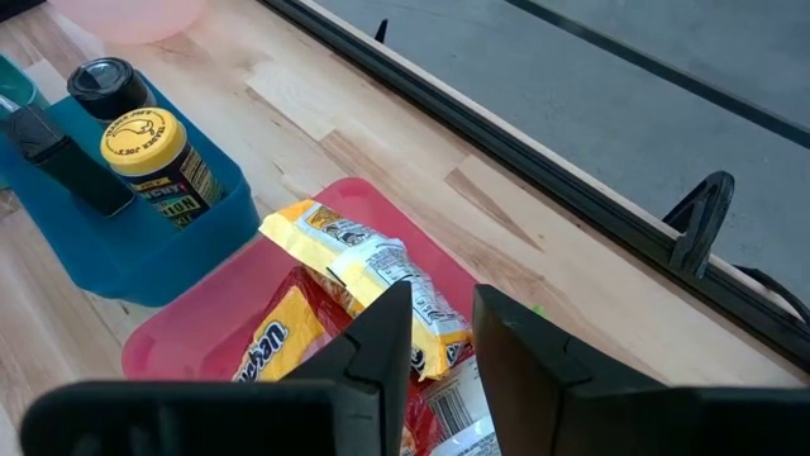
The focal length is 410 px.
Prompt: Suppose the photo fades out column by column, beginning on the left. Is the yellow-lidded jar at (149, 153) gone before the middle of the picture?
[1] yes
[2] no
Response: [1] yes

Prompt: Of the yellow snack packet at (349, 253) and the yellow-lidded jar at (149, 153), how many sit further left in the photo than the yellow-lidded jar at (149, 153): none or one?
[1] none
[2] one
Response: [1] none

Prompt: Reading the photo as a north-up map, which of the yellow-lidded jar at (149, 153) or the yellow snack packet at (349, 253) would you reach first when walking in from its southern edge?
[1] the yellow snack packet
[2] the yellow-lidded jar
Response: [1] the yellow snack packet

